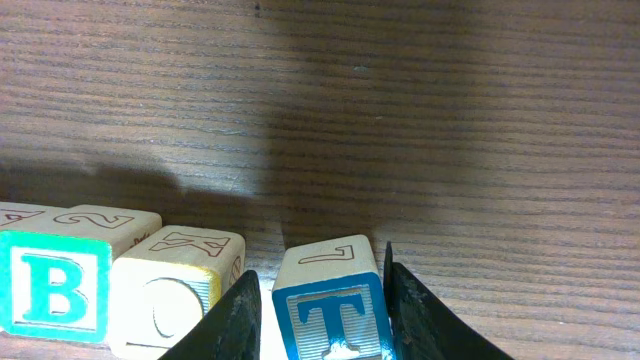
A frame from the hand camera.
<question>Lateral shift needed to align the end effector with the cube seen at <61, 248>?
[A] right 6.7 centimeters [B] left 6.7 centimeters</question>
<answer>[B]</answer>
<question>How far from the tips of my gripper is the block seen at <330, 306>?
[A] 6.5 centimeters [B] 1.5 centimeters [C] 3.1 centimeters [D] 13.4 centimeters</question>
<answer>[B]</answer>
